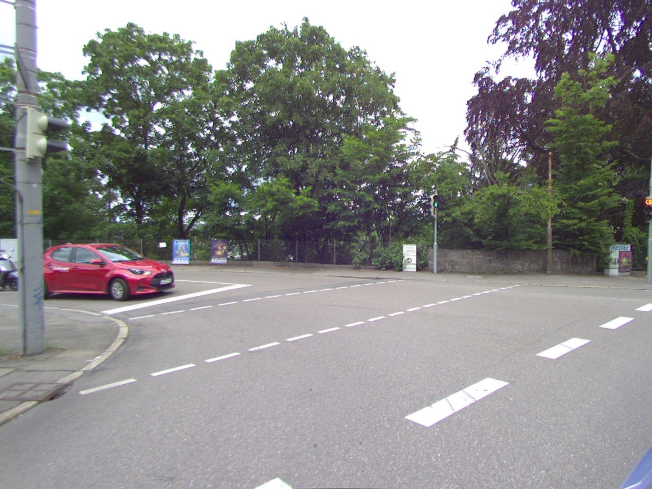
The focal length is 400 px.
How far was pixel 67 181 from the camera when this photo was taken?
82.5 feet

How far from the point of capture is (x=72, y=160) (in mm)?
20339

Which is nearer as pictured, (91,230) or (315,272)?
(315,272)

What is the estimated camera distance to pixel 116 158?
2121 centimetres

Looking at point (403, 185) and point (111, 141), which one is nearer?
point (403, 185)

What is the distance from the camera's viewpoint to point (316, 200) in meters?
17.8

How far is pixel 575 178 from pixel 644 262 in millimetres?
5092

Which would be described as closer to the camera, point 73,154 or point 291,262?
point 291,262

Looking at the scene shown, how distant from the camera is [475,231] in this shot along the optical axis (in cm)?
1762

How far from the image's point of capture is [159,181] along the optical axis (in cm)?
2258

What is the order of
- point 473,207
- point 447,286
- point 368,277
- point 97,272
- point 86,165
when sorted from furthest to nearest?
point 86,165
point 473,207
point 368,277
point 447,286
point 97,272

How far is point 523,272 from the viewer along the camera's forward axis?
56.4ft

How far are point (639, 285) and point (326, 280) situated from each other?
1115cm

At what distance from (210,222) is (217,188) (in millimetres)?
1950

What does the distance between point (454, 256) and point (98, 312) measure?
13.6m

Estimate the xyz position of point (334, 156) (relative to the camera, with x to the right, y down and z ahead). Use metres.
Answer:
(0.43, -4.06, 19.27)

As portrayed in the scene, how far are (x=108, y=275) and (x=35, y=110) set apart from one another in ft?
21.6

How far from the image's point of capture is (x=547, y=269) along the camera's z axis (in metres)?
17.3

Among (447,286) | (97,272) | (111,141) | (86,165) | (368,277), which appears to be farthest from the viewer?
(111,141)

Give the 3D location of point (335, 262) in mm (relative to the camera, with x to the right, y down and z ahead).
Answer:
(547, 949, 22585)

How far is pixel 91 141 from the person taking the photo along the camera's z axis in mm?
22685

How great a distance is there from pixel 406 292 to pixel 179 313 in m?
6.17

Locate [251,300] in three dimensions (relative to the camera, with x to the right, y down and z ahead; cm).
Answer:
(-190, 139, 1051)
